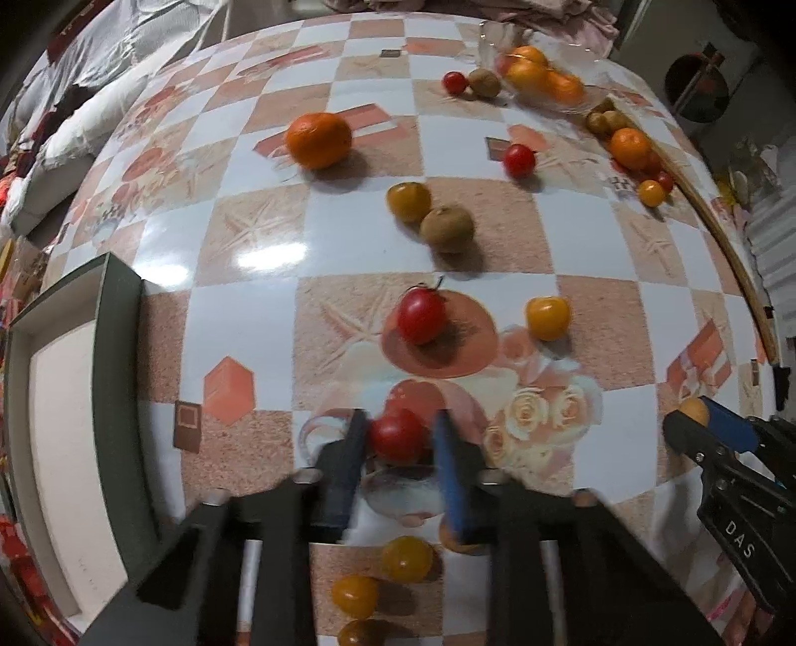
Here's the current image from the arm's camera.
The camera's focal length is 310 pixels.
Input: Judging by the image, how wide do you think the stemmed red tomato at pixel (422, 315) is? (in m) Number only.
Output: 0.021
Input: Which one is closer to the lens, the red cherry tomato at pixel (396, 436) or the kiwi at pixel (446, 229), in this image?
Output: red cherry tomato
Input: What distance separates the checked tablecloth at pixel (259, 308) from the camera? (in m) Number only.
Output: 0.138
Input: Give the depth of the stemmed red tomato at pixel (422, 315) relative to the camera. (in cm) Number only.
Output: 11.9
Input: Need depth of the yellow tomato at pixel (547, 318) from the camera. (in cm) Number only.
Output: 12.3
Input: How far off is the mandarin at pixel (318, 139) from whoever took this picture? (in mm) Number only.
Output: 134
